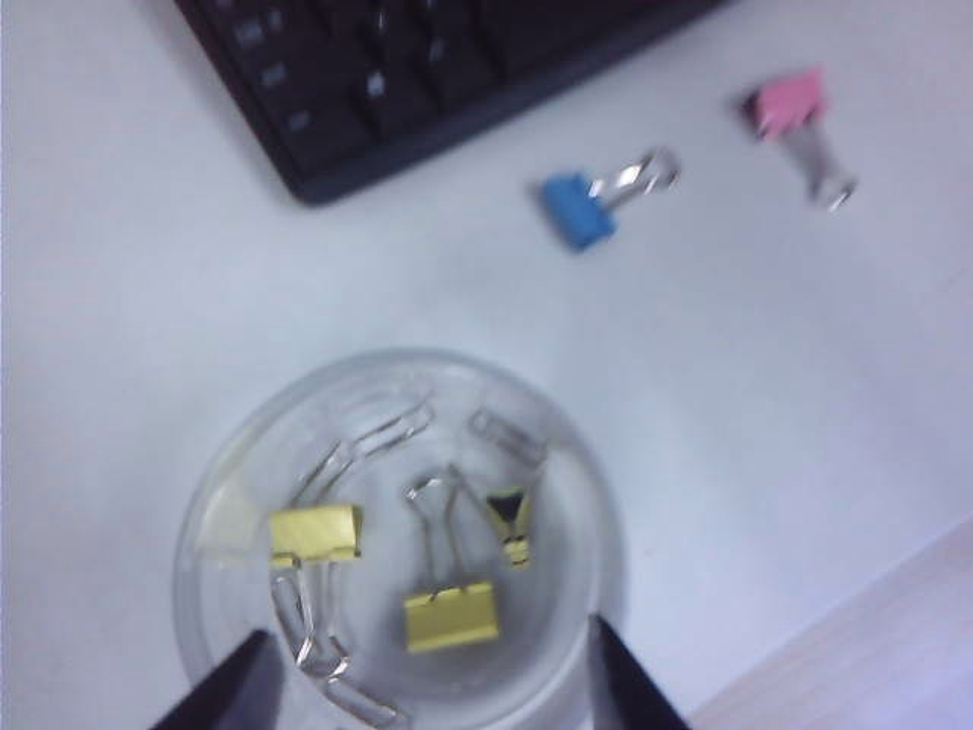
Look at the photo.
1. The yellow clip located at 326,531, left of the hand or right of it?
Left.
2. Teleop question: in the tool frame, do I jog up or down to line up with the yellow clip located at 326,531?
Down.
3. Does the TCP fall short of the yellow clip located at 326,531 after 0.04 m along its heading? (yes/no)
Yes.
